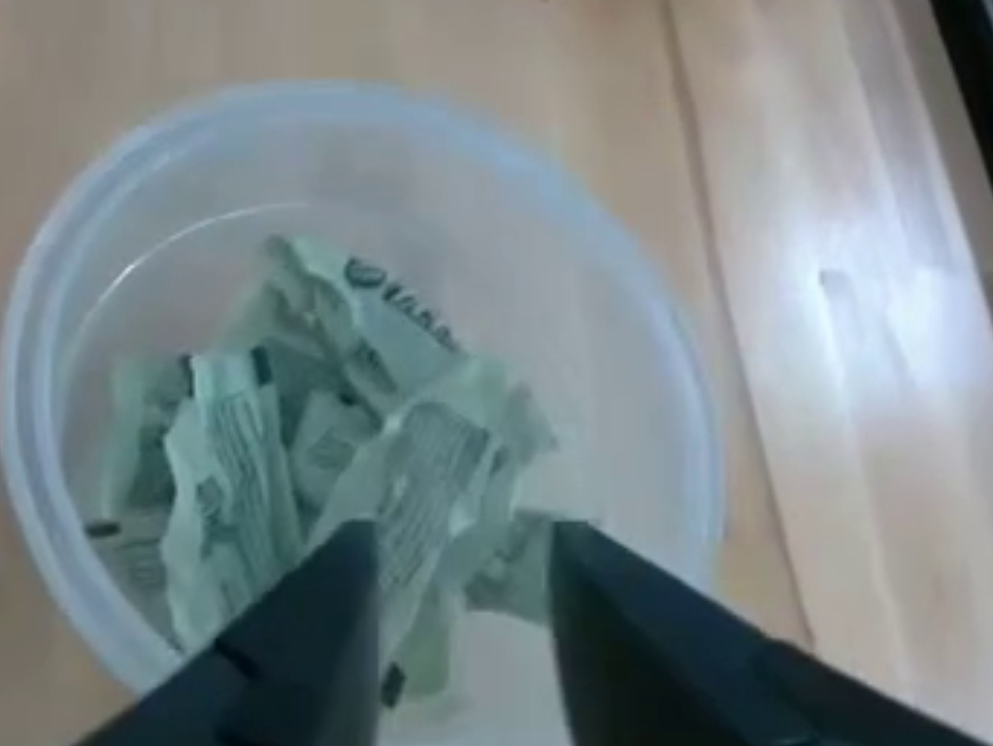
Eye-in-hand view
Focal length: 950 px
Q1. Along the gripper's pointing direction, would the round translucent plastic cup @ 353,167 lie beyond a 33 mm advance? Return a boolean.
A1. true

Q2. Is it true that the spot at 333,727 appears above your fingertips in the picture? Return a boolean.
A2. false

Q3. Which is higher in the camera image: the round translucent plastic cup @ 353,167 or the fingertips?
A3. the round translucent plastic cup @ 353,167

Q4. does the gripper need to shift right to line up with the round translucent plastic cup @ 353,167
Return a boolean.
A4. false

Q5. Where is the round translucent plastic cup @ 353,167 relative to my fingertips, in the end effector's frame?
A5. 18 mm left, 38 mm up and 66 mm forward

